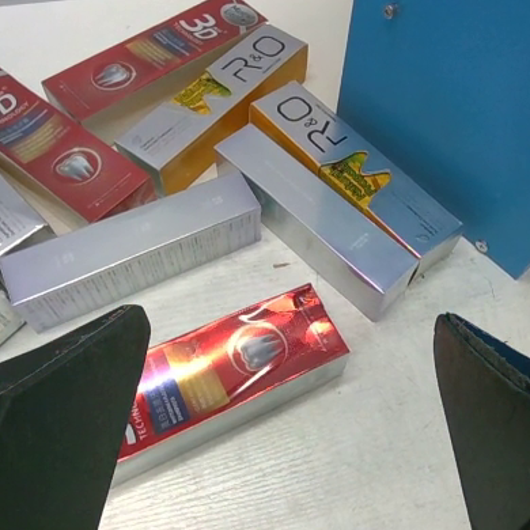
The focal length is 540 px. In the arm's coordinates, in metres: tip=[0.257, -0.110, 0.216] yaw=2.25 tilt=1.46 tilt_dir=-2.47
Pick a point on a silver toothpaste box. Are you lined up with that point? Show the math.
Silver toothpaste box: at (354, 254)
Spot straight below the gripper: (275, 472)
Offset right in the image ≈ 0.045 m
Offset up in the image ≈ 0.129 m
Image right, in the arm's axes = (cos(yaw), sin(yaw)) = (cos(2.25), sin(2.25)) = (-0.628, 0.778)
Image up, in the arm's axes = (-sin(yaw), cos(yaw)) = (-0.778, -0.628)
Move = offset right × image right + offset up × image up = 0.045 × (-0.628, 0.778) + 0.129 × (-0.778, -0.628) = (-0.129, -0.046) m
New position = tip + move = (0.257, -0.110) + (-0.129, -0.046) = (0.128, -0.156) m
Distance to move = √((-0.129)² + (-0.046)²) = 0.137 m
Lined up (within 0.02 m)? 0.137 ≥ 0.02, so no
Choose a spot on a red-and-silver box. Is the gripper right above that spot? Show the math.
Red-and-silver box: at (233, 370)
Spot straight below the gripper: (275, 472)
Offset right in the image ≈ -0.028 m
Offset up in the image ≈ 0.048 m
Image right, in the arm's axes = (cos(yaw), sin(yaw)) = (cos(2.25), sin(2.25)) = (-0.628, 0.778)
Image up, in the arm's axes = (-sin(yaw), cos(yaw)) = (-0.778, -0.628)
Move = offset right × image right + offset up × image up = -0.028 × (-0.628, 0.778) + 0.048 × (-0.778, -0.628) = (-0.020, -0.052) m
New position = tip + move = (0.257, -0.110) + (-0.020, -0.052) = (0.237, -0.162) m
Distance to move = √((-0.020)² + (-0.052)²) = 0.056 m
Lined up (within 0.02 m)? 0.056 ≥ 0.02, so no
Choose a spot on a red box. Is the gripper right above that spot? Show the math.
Red box: at (30, 139)
Spot straight below the gripper: (275, 472)
Offset right in the image ≈ -0.192 m
Offset up in the image ≈ 0.219 m
Image right, in the arm's axes = (cos(yaw), sin(yaw)) = (cos(2.25), sin(2.25)) = (-0.628, 0.778)
Image up, in the arm's axes = (-sin(yaw), cos(yaw)) = (-0.778, -0.628)
Move = offset right × image right + offset up × image up = -0.192 × (-0.628, 0.778) + 0.219 × (-0.778, -0.628) = (-0.050, -0.287) m
New position = tip + move = (0.257, -0.110) + (-0.050, -0.287) = (0.207, -0.397) m
Distance to move = √((-0.050)² + (-0.287)²) = 0.291 m
Lined up (within 0.02 m)? 0.291 ≥ 0.02, so no
